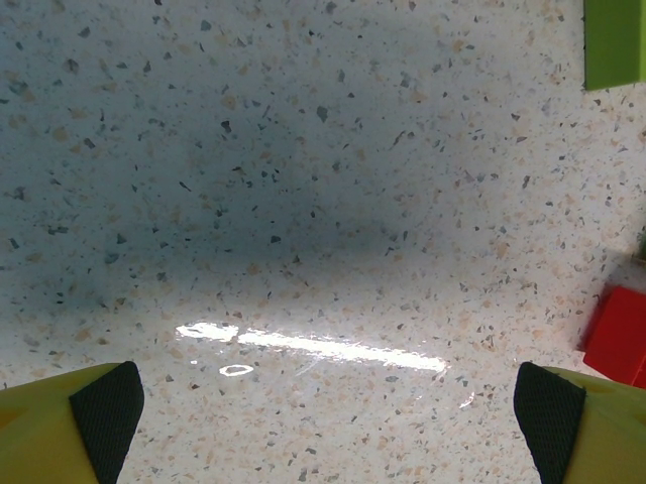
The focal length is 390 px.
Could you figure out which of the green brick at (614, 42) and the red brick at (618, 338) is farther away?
Looks like the red brick.
